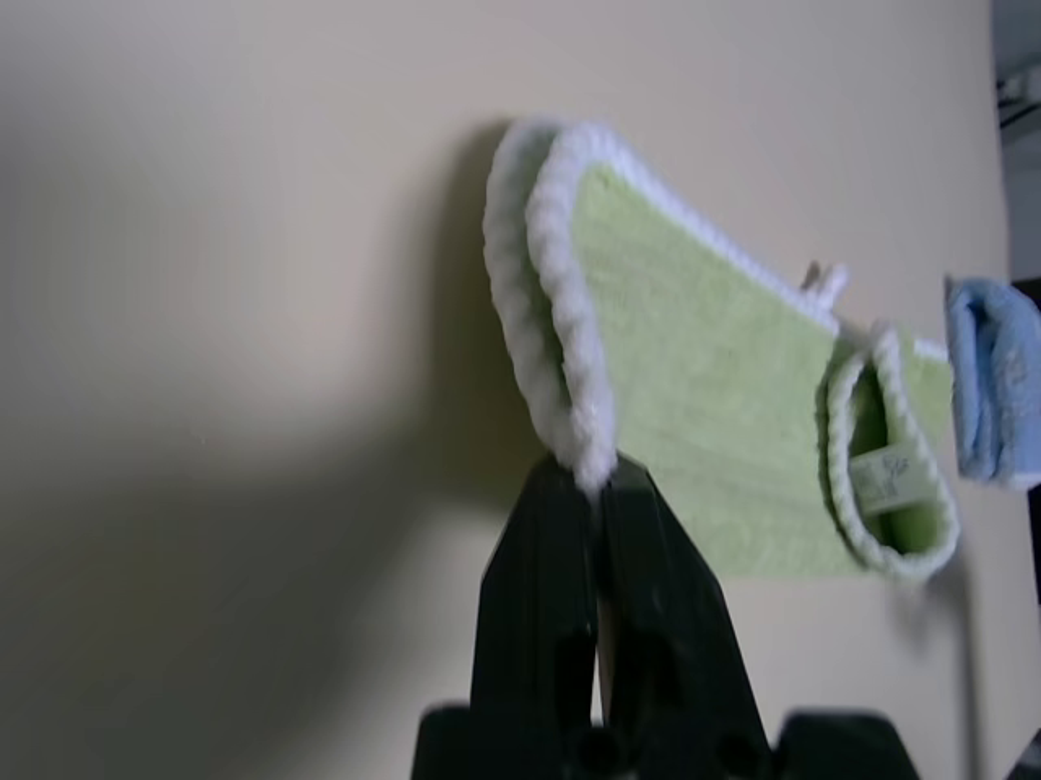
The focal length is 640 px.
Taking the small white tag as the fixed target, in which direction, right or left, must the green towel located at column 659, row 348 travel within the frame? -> right
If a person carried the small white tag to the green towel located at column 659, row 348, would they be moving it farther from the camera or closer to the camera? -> closer
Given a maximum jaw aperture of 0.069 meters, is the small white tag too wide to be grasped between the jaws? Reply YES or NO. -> NO
